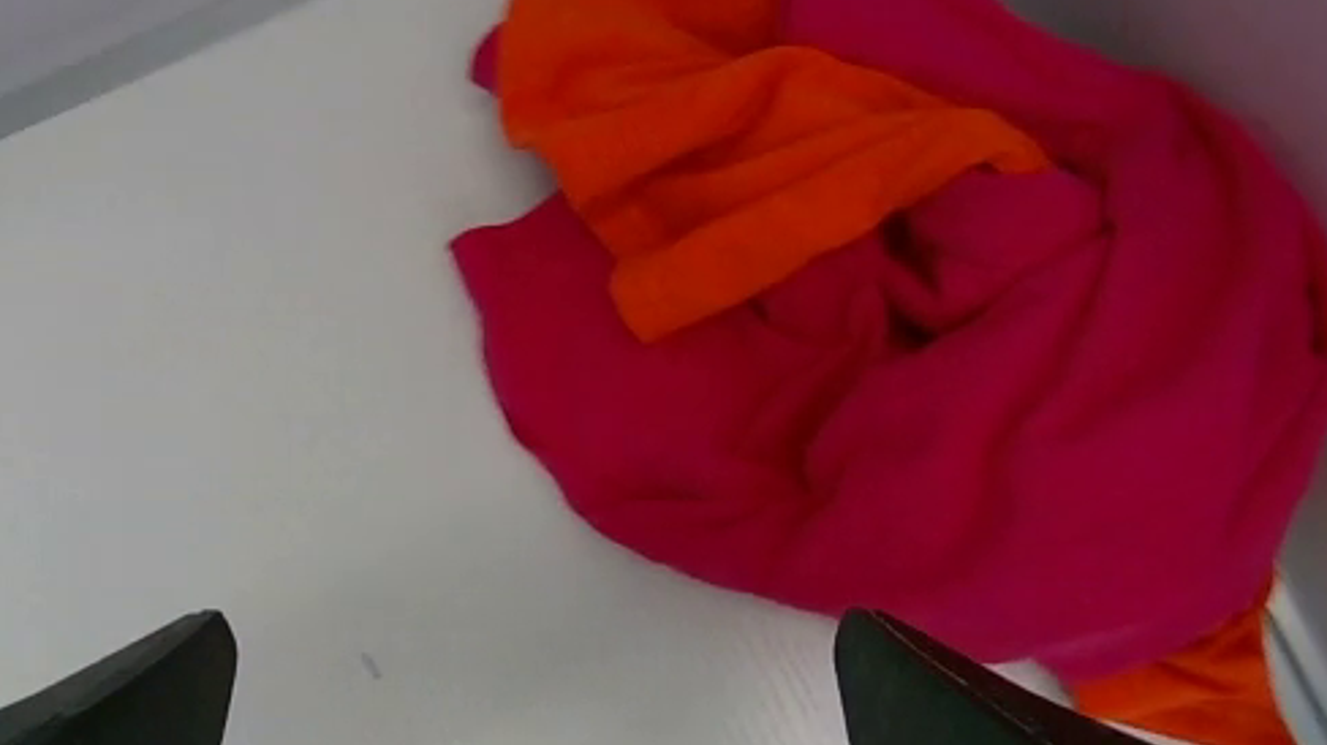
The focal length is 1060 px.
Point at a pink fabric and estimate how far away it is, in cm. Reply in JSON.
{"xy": [1021, 425], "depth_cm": 31.8}
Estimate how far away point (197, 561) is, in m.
0.436
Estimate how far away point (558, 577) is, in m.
0.418
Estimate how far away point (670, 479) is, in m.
0.394
